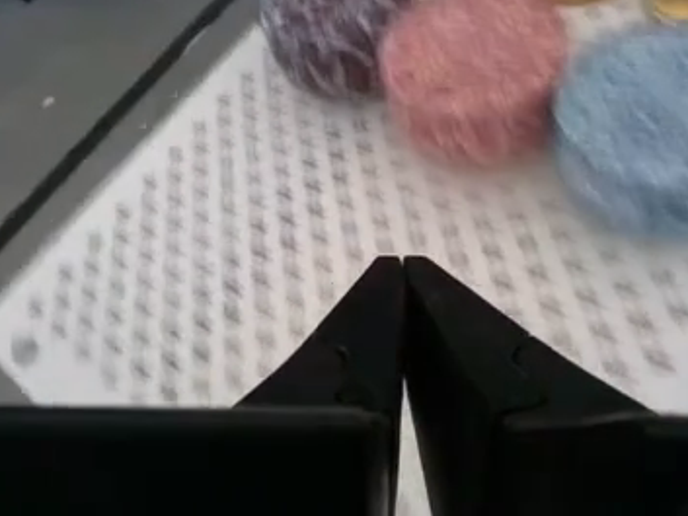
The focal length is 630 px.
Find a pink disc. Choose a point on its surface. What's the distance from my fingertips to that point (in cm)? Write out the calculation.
Where the fingertips would meet: pixel (397, 284), depth ≈ 11.0 cm
Pink disc: pixel (474, 47), depth ≈ 20.4 cm
Forward = object depth - fingertip depth = 20.4 - 11.0 = 9.4 cm
Right of the fingertips ≈ 3.4 cm
Down from the fingertips ≈ -6.0 cm
Straight-line distance = sqrt(forward^2 + right^2 + down^2) = sqrt(9.4^2 + 3.4^2 + (-6.0)^2) = 11.7 cm
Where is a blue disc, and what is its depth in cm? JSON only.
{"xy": [677, 96], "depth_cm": 17.6}
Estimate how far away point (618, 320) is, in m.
0.184
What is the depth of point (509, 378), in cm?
6.4
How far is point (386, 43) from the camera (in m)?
0.214
